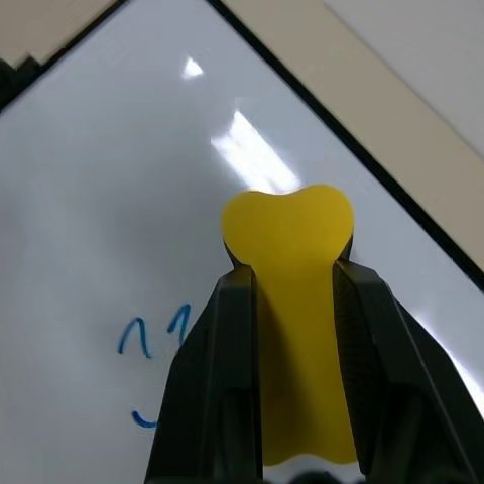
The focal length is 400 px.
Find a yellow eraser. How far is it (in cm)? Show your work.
Position in the image: (291, 236)
Endpoints: (286, 194), (293, 454)
Apparent size = sqrt((293 - 286)**2 + (454 - 194)**2) = 260 px
Actual size ~ 6.3 cm
Distance = focal length * actual size / apparent size = 400 * 6.3 / 260 = 9.7 cm
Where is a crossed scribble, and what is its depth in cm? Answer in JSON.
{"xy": [182, 315], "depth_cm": 16.6}
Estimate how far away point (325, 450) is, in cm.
8.8
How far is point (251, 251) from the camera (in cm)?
10.0
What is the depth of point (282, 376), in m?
0.09
